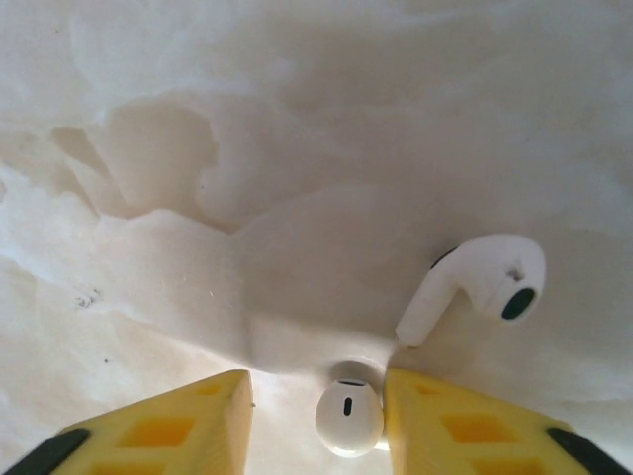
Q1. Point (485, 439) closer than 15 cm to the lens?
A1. yep

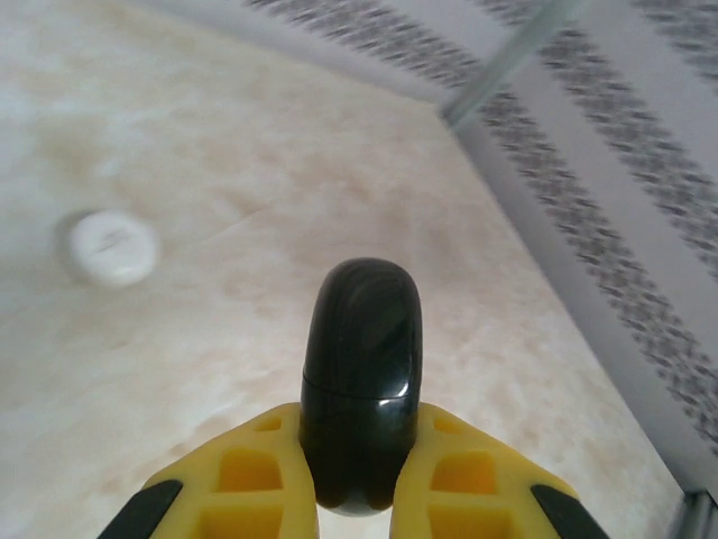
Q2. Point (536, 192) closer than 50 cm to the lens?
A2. nope

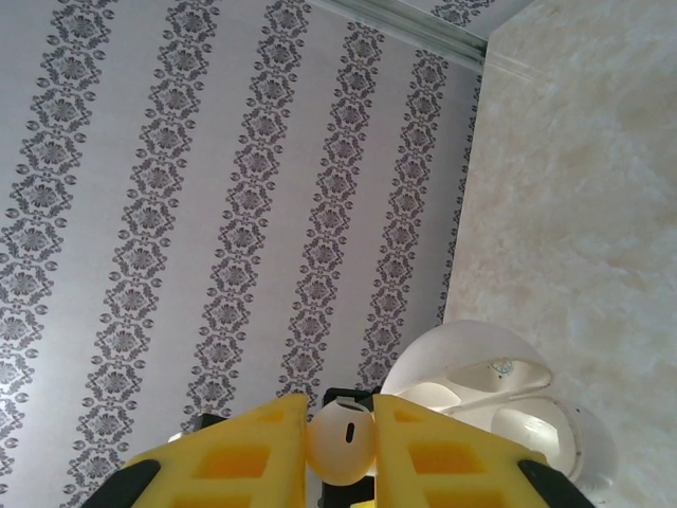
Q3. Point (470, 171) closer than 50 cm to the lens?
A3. nope

